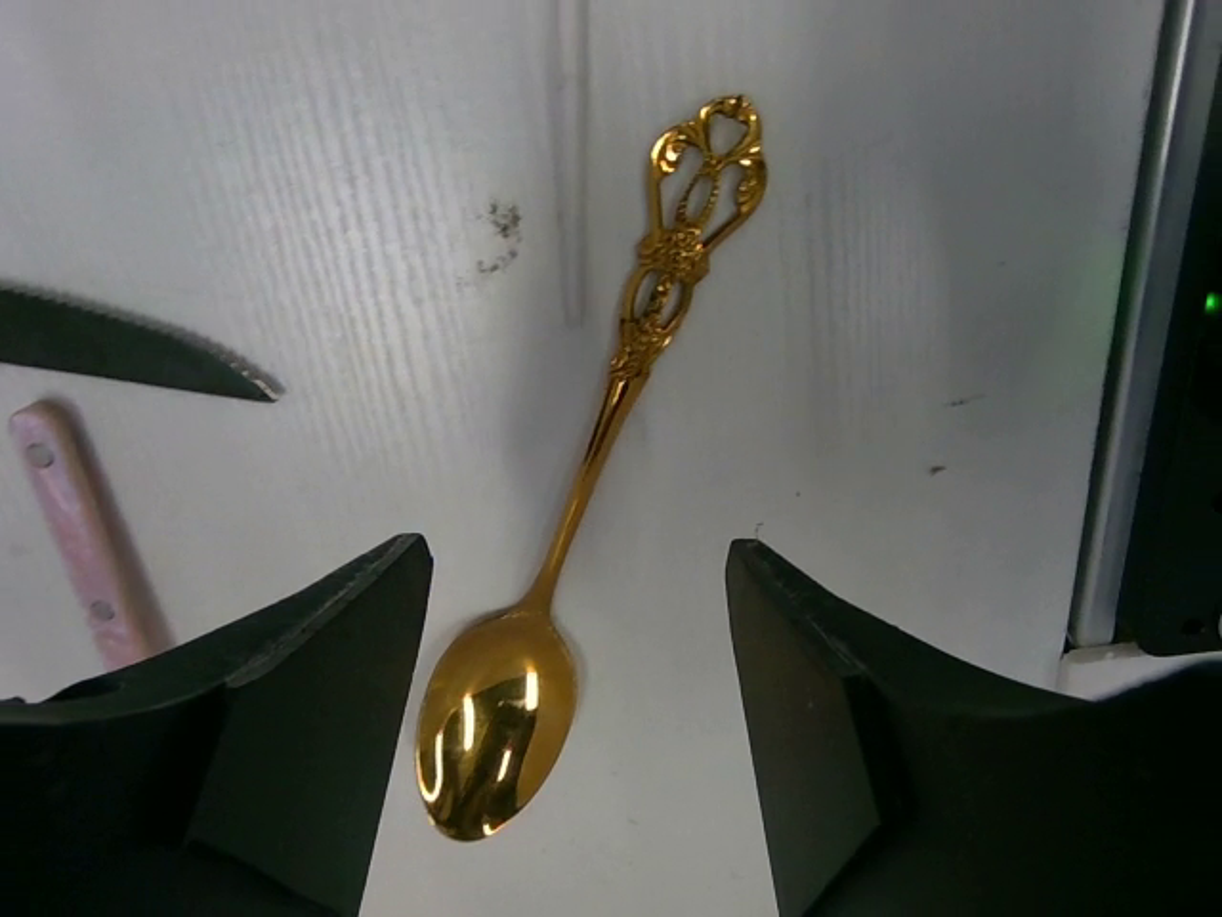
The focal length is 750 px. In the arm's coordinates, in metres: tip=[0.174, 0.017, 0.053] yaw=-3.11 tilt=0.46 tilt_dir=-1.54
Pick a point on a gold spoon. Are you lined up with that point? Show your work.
Gold spoon: at (596, 449)
Going straight down, the gripper lands at: (583, 467)
Error right in the image ≈ 0.003 m
Error up in the image ≈ 0.005 m
Image right, in the arm's axes = (cos(yaw), sin(yaw)) = (cos(-3.11), sin(-3.11)) = (-1.000, -0.032)
Image up, in the arm's axes = (-sin(yaw), cos(yaw)) = (0.032, -1.000)
Move = error right × image right + error up × image up = 0.003 × (-1.000, -0.032) + 0.005 × (0.032, -1.000) = (-0.003, -0.005) m
Target = tip + move = (0.174, 0.017) + (-0.003, -0.005) = (0.171, 0.012) m
Length of the move = √((-0.003)² + (-0.005)²) = 0.006 m
Lined up (within 0.02 m)? 0.006 < 0.02, so yes
